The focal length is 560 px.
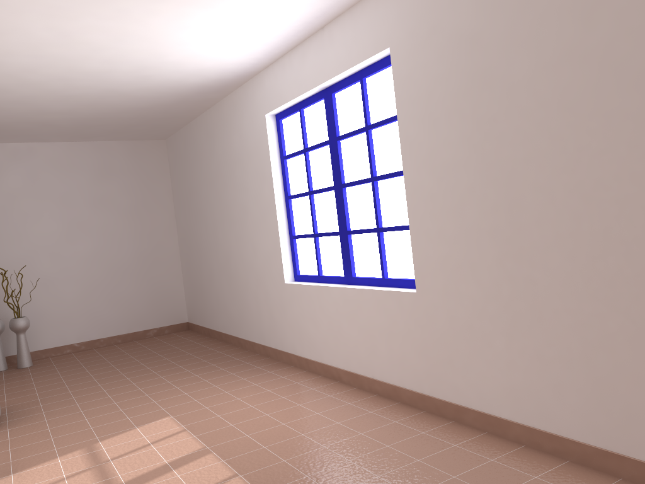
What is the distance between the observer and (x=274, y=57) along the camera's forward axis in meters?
4.34

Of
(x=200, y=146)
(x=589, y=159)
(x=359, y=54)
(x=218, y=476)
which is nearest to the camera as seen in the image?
(x=589, y=159)

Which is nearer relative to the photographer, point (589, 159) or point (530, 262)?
point (589, 159)

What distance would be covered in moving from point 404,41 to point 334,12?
2.23 ft

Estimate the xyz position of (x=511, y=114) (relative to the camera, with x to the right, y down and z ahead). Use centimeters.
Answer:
(86, -58, 255)

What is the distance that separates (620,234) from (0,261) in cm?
631

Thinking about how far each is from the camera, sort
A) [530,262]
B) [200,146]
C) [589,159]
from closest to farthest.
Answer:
1. [589,159]
2. [530,262]
3. [200,146]

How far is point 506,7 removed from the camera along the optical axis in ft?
8.22

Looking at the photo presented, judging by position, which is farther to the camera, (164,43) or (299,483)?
(164,43)

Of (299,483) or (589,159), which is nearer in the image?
(589,159)

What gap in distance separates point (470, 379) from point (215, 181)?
376cm

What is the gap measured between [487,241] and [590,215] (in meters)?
0.57

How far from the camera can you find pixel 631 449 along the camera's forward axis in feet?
7.34

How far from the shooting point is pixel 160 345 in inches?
252

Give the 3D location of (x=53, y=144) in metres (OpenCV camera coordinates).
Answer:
(-3.18, -1.16, 6.60)

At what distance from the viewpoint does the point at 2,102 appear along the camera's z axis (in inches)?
186

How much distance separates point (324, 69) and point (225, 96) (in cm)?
181

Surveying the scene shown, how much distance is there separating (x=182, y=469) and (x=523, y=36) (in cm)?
265

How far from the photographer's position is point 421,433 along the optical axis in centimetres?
297

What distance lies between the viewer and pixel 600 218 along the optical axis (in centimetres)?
224

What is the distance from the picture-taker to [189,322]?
7300mm

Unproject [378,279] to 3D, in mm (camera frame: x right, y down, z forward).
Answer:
(374, 252, 3752)

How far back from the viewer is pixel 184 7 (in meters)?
3.21
